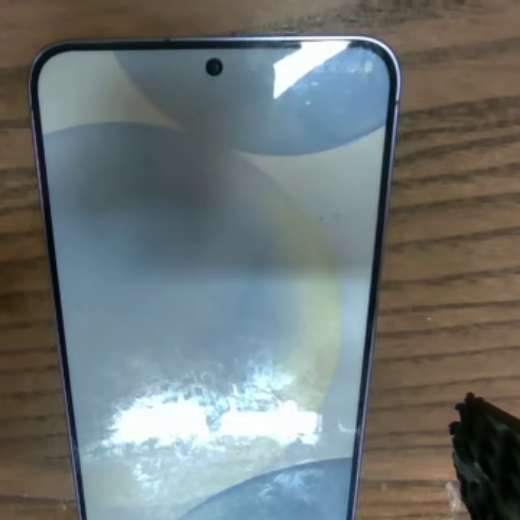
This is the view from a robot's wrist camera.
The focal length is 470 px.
the phone located at (215, 137) alignment move from the tool axis: right 0.003 metres, up 0.051 metres
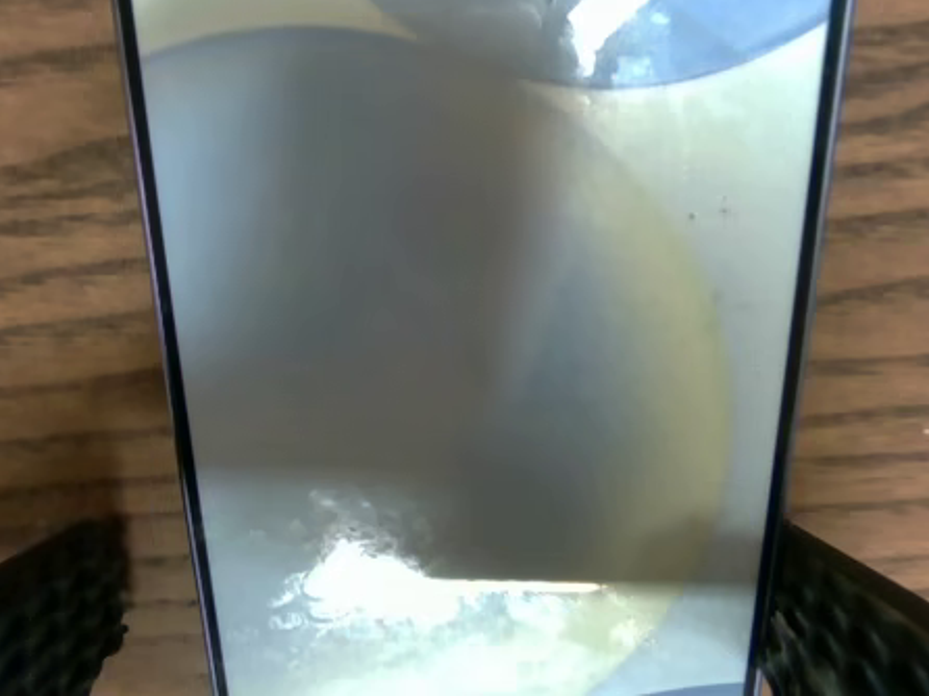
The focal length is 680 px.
the phone located at (484, 142) alignment move from the tool axis: right 0.009 metres, up 0.056 metres
